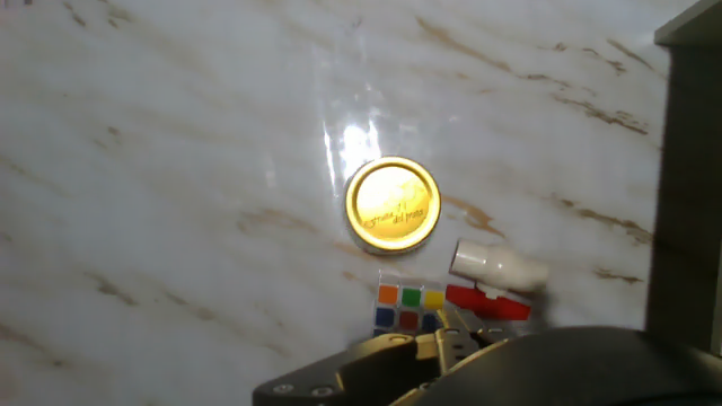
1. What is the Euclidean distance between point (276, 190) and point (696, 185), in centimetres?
39.5
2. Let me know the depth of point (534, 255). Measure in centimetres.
48.1
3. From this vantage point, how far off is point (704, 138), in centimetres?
47.8
